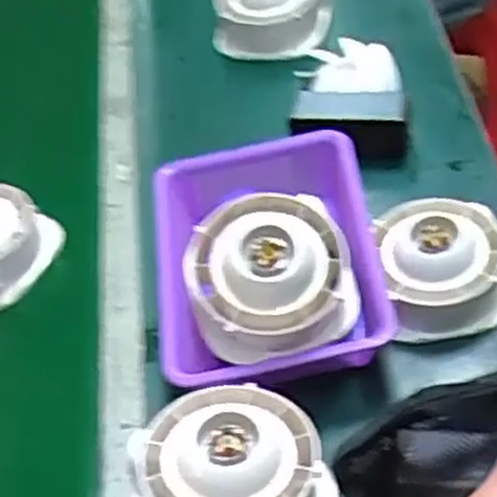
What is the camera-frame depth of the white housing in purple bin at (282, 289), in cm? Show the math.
Edge pixels: (183, 278), (356, 279)
Real span across the view ~ 14.8 cm
Apparent span = sqrt((356 - 183)**2 + (279 - 278)**2) = 173 px
Focal length ~ 800 px
Depth = focal length * real span / apparent span = 800 * 14.8 / 173 = 68.4 cm
